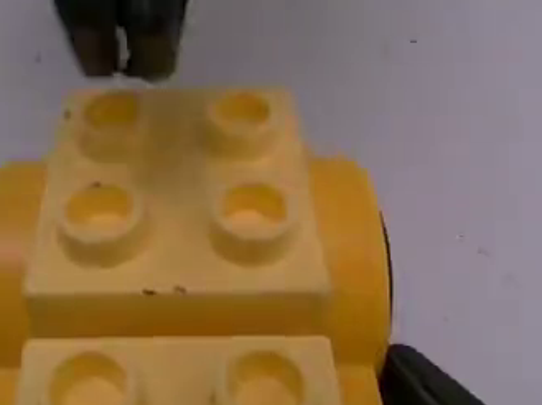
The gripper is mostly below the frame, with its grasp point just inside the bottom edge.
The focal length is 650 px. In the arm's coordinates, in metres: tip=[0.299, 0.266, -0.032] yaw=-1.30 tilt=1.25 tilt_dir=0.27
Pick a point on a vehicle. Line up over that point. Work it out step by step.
Vehicle: pixel (180, 282)
Where the gripper would land: (186, 385)
Offset right in the image ≈ -0.001 m
Offset up in the image ≈ -0.003 m
Image right, in the arm's axes = (cos(yaw), sin(yaw)) = (cos(-1.30), sin(-1.30)) = (0.267, -0.964)
Image up, in the arm's axes = (-sin(yaw), cos(yaw)) = (0.964, 0.267)
Move = offset right * image right + offset up * image up = -0.001 * (0.267, -0.964) + (-0.003) * (0.964, 0.267) = (-0.003, 0.000) m
New position = tip + move = (0.299, 0.266) + (-0.003, 0.000) = (0.296, 0.266) m
Distance to move = sqrt((-0.003)^2 + 0.000^2) = 0.003 m
Lined up before moving (within 0.02 m)? 0.003 < 0.02, so yes
